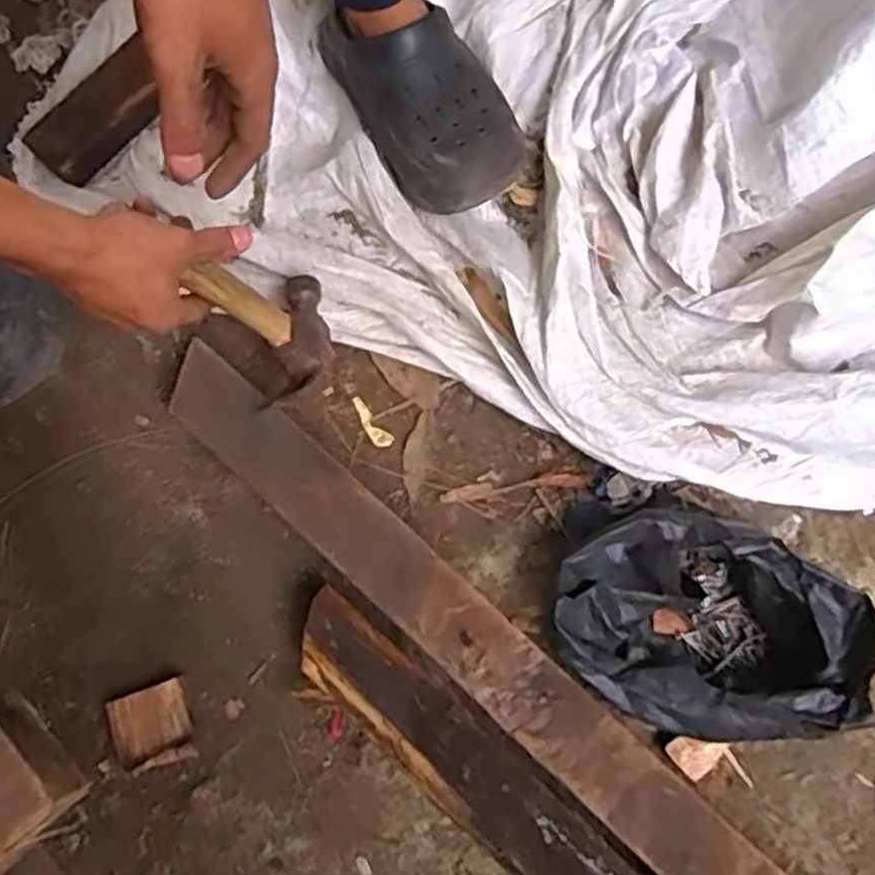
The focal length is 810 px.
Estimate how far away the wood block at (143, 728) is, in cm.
60.1
